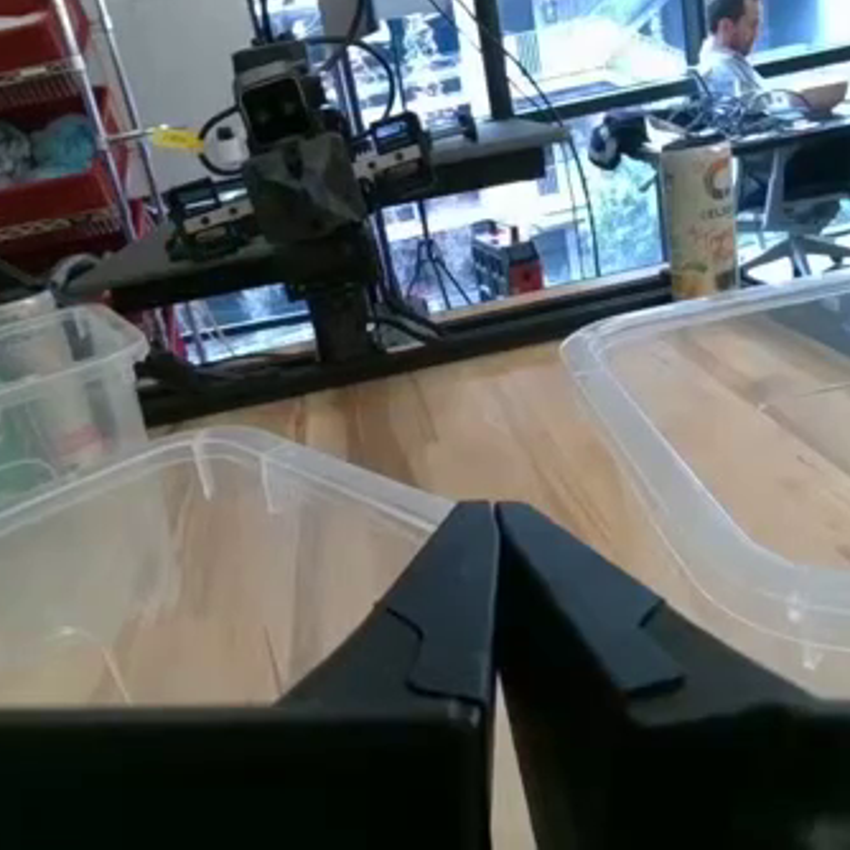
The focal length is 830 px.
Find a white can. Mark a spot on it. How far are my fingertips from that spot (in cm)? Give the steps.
Where the fingertips would meet: pixel (501, 535), depth ≈ 10.9 cm
White can: pixel (698, 164), depth ≈ 67.6 cm
Forward = object depth − fingertip depth = 67.6 − 10.9 = 56.7 cm
Right of the fingertips ≈ 21.7 cm
Down from the fingertips ≈ -20.8 cm
Straight-line distance = √(forward² + right² + down²) = √(56.7² + 21.7² + (-20.8)²) = 64.2 cm
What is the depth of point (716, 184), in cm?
68.1
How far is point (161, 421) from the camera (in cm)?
76.7
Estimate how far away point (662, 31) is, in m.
3.61
